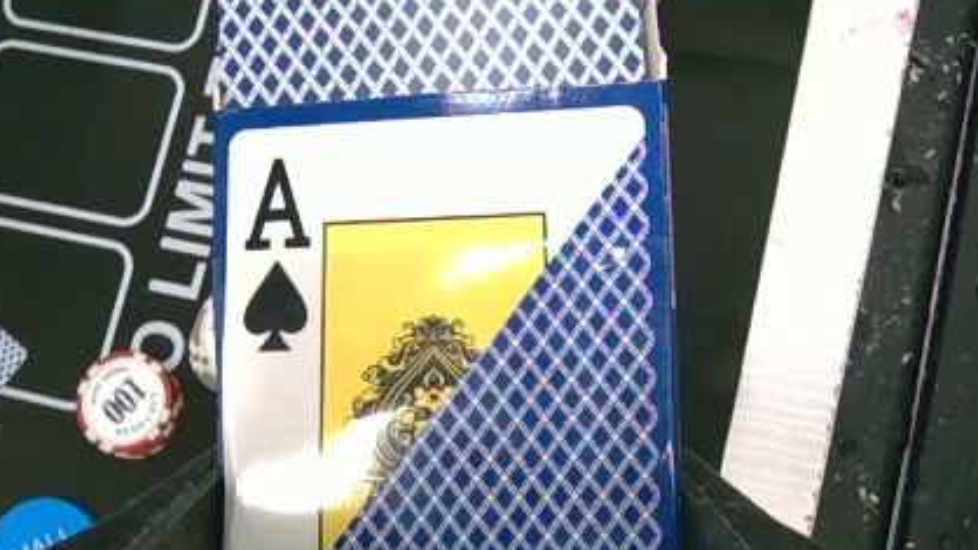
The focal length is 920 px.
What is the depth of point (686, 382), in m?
0.35
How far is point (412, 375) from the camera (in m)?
0.12
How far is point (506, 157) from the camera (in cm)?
12.6
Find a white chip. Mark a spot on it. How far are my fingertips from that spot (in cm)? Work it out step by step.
Where the fingertips would meet: pixel (455, 473), depth ≈ 14.9 cm
White chip: pixel (127, 394), depth ≈ 35.8 cm
Forward = object depth − fingertip depth = 35.8 − 14.9 = 20.9 cm
Right of the fingertips ≈ -13.8 cm
Down from the fingertips ≈ -0.4 cm
Distance = √(forward² + right² + down²) = √(20.9² + (-13.8)² + (-0.4)²) = 25.0 cm
